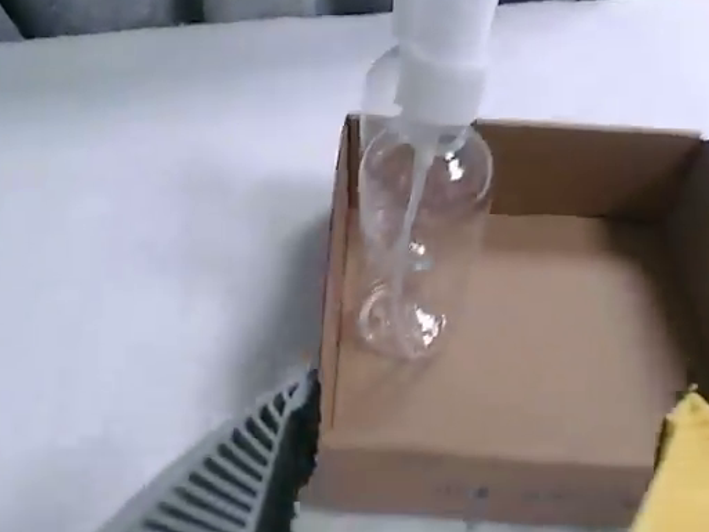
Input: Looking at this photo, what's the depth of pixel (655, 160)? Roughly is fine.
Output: Roughly 27 centimeters
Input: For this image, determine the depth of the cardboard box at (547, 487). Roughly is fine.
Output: Roughly 19 centimeters
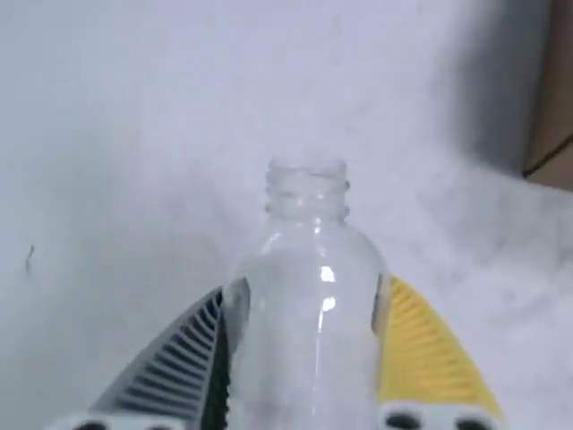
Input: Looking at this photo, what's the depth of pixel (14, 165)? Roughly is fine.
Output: Roughly 22 centimeters
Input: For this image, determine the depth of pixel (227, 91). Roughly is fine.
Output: Roughly 22 centimeters
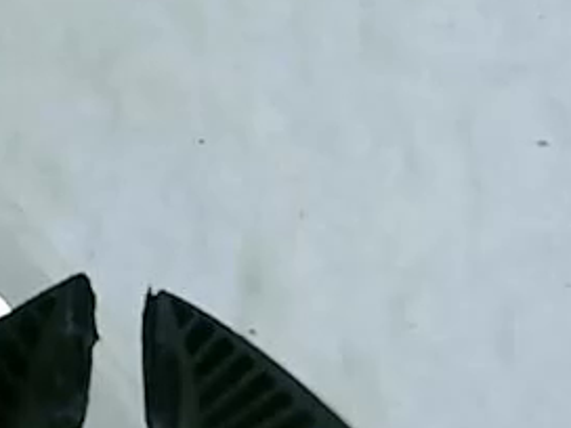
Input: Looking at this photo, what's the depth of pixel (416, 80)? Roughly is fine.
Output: Roughly 21 centimeters
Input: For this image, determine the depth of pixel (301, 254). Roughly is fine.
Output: Roughly 19 centimeters
